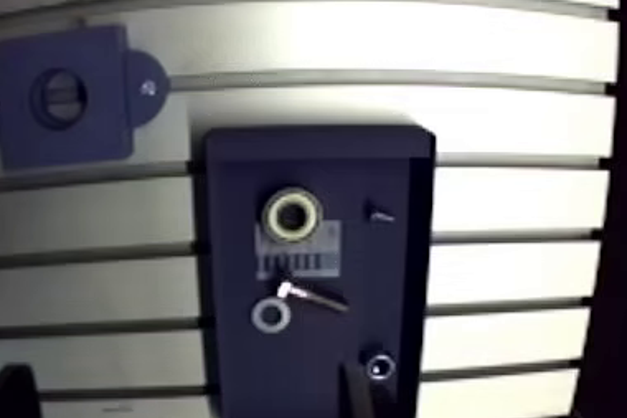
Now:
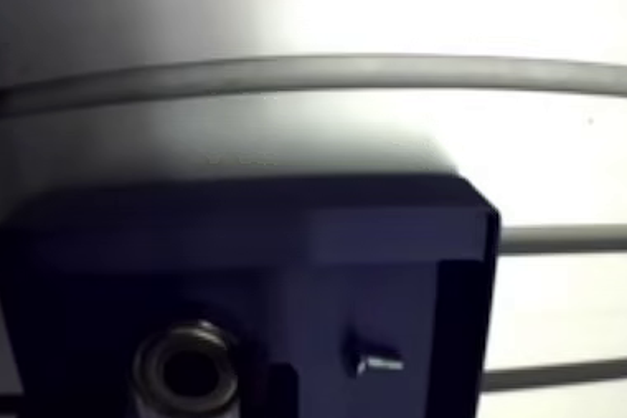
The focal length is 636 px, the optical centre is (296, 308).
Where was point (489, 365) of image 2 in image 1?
[436, 223]
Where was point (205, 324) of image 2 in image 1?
[300, 189]
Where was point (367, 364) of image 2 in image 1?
[375, 215]
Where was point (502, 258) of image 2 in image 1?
[440, 168]
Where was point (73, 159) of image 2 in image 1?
[235, 111]
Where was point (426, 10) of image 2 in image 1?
[403, 49]
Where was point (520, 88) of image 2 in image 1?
[448, 85]
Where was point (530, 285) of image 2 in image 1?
[459, 184]
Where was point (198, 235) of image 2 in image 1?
[306, 141]
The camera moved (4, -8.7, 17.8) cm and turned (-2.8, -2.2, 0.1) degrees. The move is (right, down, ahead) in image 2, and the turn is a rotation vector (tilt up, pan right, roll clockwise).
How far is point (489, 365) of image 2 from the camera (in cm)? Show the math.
Match in image 1: (436, 223)
Lens distortion: too large to triangulate
Depth: about 20.1 cm
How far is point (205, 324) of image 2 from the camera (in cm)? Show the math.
Match in image 1: (300, 189)
Lens distortion: small
With the camera's turn undone = (300, 189) rotated by (2.8, 2.2, -0.1) degrees = (324, 156)
Disparity in y = 156 - 324 = -168 px
Pixels from centre = 156 - 308 = -152 px
Depth = (focal length * move down - pixels from centre * move ahead) / disparity = (636 * (-8.7) - (-152) * 17.8) / (-168) = (-5533.2 - (-2705.6)) / (-168) = -2827.6 / (-168) = 16.8 cm
